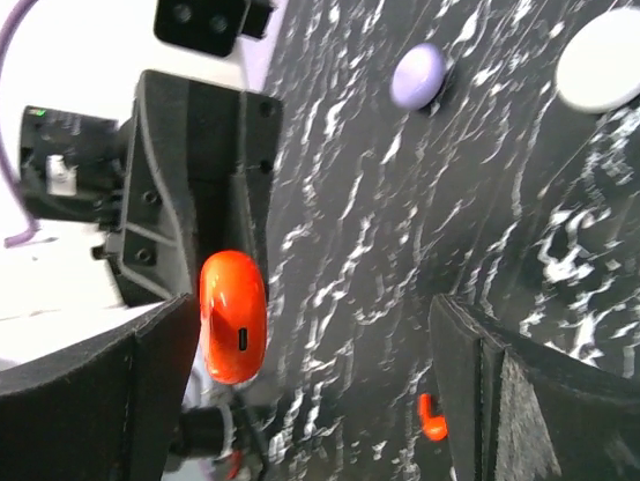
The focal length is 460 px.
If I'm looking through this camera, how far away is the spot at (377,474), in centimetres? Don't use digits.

Thirty-four centimetres

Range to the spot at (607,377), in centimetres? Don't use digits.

Eight centimetres

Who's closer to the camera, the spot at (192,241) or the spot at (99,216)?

The spot at (192,241)

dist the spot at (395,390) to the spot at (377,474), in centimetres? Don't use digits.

Seven centimetres

